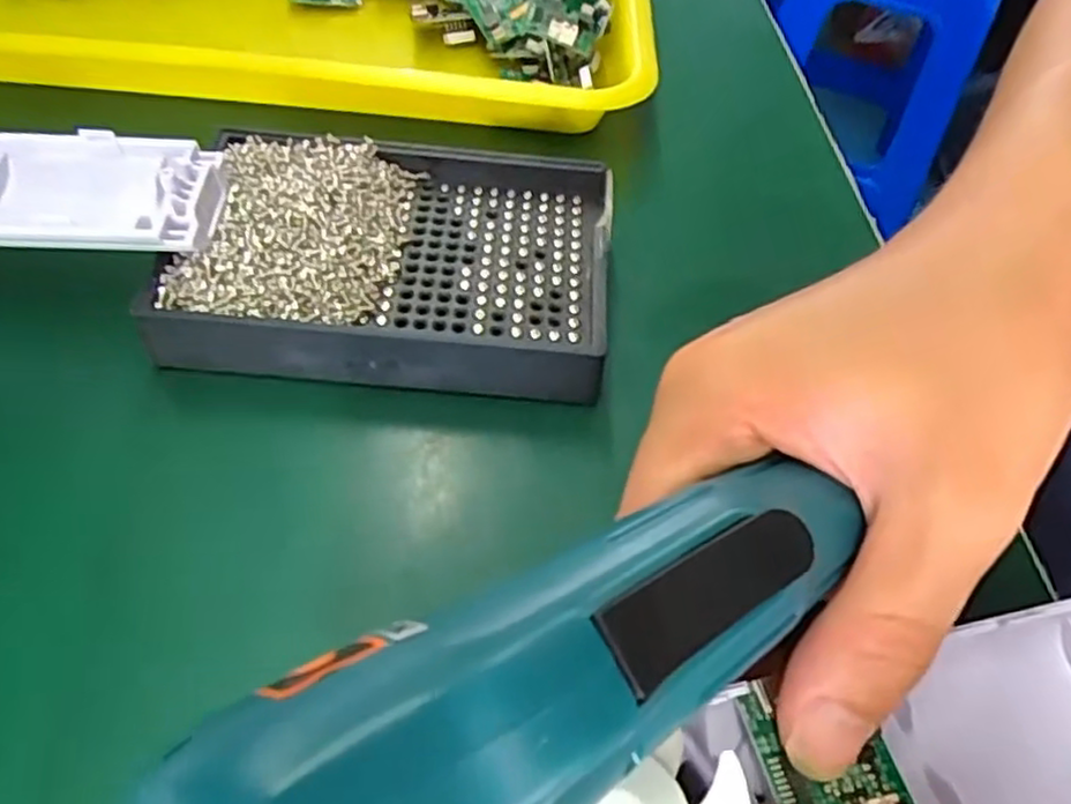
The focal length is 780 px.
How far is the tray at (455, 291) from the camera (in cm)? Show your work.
Endpoints: (135, 299), (607, 342)
Real span ≈ 15.5 cm
Apparent span = √((607 − 135)² + (342 − 299)²) = 474 px
Distance from the camera = focal length × real span / apparent span = 780 × 15.5 / 474 = 25.5 cm
